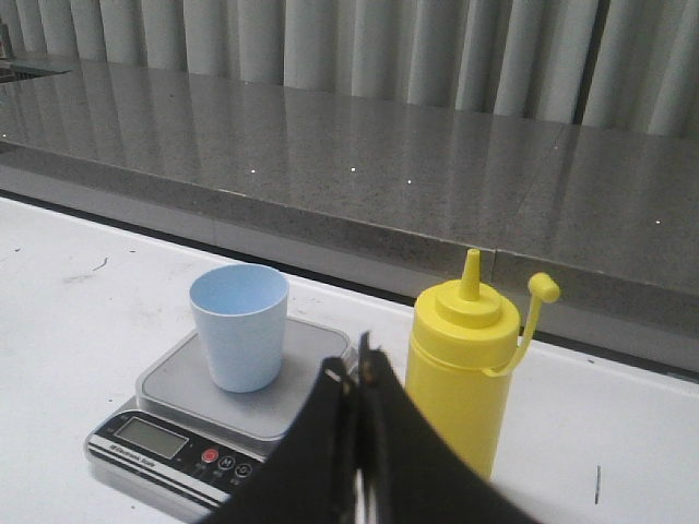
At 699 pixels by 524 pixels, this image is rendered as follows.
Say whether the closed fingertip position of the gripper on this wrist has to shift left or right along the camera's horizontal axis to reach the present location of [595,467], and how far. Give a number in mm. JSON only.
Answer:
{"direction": "right", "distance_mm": 191}

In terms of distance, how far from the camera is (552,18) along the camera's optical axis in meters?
1.013

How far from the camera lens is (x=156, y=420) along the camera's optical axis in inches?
16.52

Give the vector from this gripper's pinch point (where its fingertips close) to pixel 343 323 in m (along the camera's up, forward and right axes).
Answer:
(-0.049, 0.467, -0.006)

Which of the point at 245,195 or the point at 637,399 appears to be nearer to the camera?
the point at 637,399

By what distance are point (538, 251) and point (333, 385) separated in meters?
0.482

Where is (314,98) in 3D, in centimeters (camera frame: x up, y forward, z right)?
(32.6, 116.5, -7.0)

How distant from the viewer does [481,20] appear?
1.027 metres

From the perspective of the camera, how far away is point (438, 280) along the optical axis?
0.585m

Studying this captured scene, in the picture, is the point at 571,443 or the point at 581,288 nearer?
the point at 571,443

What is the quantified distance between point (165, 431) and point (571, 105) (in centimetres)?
94.8

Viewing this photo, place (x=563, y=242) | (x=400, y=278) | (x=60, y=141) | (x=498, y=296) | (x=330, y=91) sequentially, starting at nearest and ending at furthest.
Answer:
1. (x=498, y=296)
2. (x=563, y=242)
3. (x=400, y=278)
4. (x=60, y=141)
5. (x=330, y=91)

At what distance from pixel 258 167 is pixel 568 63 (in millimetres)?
641

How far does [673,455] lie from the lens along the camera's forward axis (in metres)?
0.434

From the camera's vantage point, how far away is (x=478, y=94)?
3.635ft

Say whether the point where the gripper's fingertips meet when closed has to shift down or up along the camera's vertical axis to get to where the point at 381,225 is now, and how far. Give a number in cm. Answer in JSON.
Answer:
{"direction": "up", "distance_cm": 5.8}

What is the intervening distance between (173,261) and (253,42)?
745 millimetres

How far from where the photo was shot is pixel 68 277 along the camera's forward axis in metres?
0.651

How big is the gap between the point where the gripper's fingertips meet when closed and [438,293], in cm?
20.6

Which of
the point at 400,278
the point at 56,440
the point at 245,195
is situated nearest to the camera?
the point at 56,440

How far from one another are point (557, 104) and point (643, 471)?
0.798 metres

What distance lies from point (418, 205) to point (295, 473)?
0.584 metres

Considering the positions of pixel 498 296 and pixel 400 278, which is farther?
pixel 400 278

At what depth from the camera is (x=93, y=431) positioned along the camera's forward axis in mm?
411

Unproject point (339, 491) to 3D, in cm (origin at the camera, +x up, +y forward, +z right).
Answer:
(-3.1, 6.8, -0.1)

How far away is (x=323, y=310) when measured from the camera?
60.4cm

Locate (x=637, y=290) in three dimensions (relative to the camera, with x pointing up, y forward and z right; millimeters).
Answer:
(-38, 493, 264)
